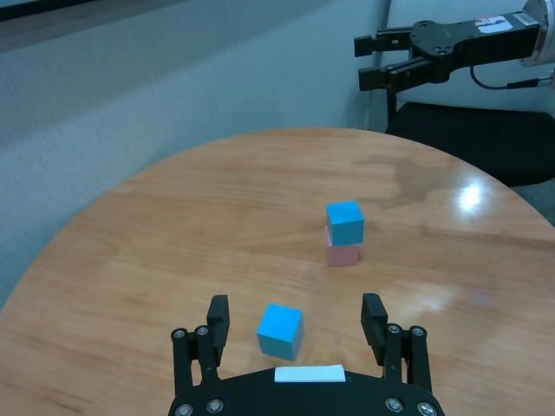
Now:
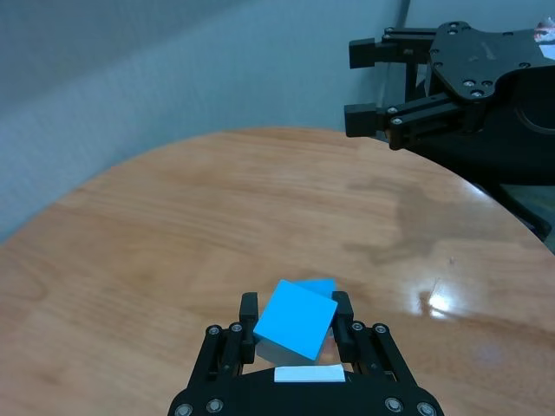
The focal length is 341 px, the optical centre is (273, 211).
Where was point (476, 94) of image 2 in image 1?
[441, 53]
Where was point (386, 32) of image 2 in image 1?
[378, 31]
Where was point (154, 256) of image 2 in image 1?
[203, 218]
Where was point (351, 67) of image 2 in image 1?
[356, 56]
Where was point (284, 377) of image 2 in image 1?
on the gripper
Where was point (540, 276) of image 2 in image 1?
[507, 206]
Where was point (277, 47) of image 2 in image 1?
[279, 73]
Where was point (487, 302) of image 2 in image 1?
[470, 225]
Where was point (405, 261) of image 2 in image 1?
[405, 205]
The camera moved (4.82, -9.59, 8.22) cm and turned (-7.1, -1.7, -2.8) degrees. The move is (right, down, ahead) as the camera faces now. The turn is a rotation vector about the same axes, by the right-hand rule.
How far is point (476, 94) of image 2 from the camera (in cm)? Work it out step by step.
In image 1: (441, 53)
Lens distortion: small
Corrected for the turn = (441, 53) rotated by (7.1, 1.7, 2.8) degrees = (475, 5)
Shift in y = 5 - 94 = -89 px
Pixels from centre = 5 - 211 = -206 px
Depth = (focal length * move down - pixels from centre * move ahead) / shift = (341 * (-9.59) - (-206) * 8.22) / (-89) = (-3270.19 - (-1693.32)) / (-89) = -1576.87 / (-89) = 17.7 cm
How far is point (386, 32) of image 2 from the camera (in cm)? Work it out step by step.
In image 1: (378, 31)
Lens distortion: small
Corrected for the turn = (378, 31) rotated by (7.1, 1.7, 2.8) degrees = (408, -23)
Shift in y = -23 - 32 = -55 px
Pixels from centre = -23 - 211 = -234 px
Depth = (focal length * move down - pixels from centre * move ahead) / shift = (341 * (-9.59) - (-234) * 8.22) / (-55) = (-3270.19 - (-1923.48)) / (-55) = -1346.71 / (-55) = 24.5 cm
